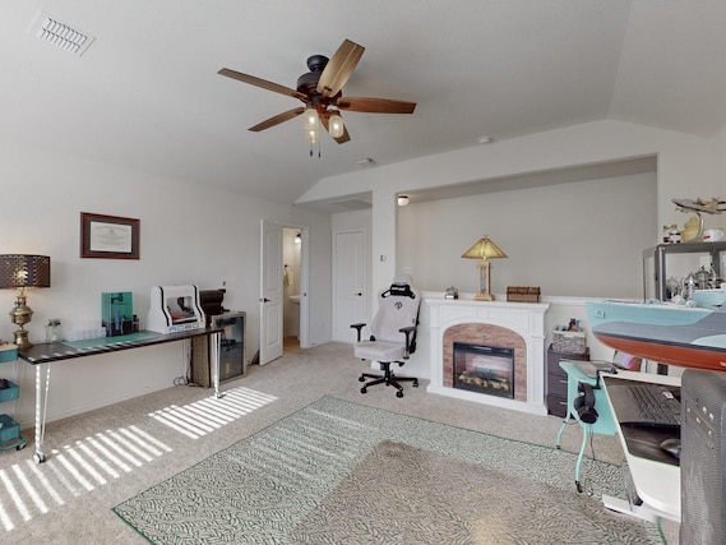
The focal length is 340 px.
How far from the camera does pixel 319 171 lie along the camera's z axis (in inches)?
182

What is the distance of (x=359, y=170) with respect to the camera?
461cm

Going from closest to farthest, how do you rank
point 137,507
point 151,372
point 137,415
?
point 137,507 < point 137,415 < point 151,372

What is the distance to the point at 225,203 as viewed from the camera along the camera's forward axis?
4.44 m

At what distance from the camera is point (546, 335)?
3531 mm

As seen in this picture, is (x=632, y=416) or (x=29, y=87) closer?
(x=632, y=416)

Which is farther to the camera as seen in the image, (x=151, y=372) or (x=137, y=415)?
(x=151, y=372)

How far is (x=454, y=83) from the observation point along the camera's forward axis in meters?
2.56

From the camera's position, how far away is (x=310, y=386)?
391 cm

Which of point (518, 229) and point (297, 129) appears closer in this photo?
point (297, 129)

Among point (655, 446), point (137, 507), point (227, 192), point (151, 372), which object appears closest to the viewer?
point (655, 446)

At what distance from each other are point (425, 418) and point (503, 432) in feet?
2.12

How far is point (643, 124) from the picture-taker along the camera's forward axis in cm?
307

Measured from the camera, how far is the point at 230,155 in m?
3.68

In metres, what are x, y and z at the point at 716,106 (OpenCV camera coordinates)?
(2.33, -1.10, 2.37)

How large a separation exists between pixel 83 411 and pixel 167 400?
700 mm

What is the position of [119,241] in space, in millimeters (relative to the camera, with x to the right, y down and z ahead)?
(-2498, -314, 3382)

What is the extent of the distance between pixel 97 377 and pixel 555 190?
5683mm

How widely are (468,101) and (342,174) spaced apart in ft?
7.39

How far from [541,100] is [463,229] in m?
2.52

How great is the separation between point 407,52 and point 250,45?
986mm

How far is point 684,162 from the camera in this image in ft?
9.68

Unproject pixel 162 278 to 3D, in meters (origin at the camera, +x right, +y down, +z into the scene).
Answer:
(-2.27, 0.07, 3.76)
